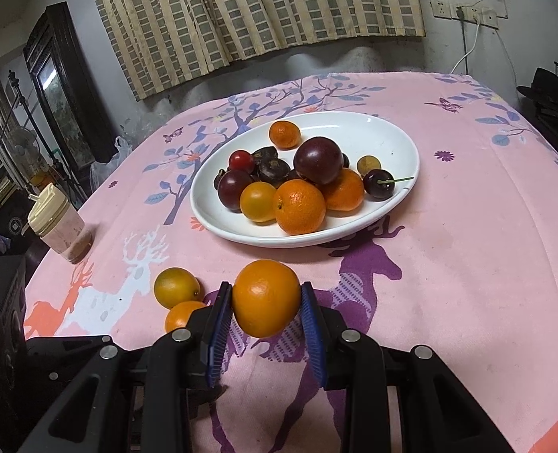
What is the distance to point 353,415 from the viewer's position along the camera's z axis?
47mm

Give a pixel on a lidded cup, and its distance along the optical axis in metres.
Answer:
(59, 224), 0.263 metres

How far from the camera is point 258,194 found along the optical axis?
220 millimetres

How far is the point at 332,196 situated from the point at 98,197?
1.662 ft

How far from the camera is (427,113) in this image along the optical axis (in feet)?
1.070

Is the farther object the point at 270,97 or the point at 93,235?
the point at 270,97

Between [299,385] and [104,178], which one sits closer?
[299,385]

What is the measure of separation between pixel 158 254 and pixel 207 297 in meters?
0.103

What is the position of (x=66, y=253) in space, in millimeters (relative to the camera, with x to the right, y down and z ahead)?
(-343, 45, 288)

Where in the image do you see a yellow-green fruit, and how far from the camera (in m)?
[176,287], 0.182 m

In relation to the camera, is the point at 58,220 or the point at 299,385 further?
the point at 58,220

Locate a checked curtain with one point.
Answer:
[257, 14]

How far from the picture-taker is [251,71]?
3.153 feet

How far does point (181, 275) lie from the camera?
19.0cm

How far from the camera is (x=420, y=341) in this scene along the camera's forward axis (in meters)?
0.127

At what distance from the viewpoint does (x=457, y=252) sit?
0.158 meters

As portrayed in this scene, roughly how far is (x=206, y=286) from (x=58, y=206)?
0.287 m

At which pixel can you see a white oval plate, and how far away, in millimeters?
(386,142), 274 millimeters

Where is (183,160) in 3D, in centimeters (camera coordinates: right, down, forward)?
(-17.7, -12.3, 42.3)

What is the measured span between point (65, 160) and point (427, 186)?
222.3 cm

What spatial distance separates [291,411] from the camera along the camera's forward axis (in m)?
0.122
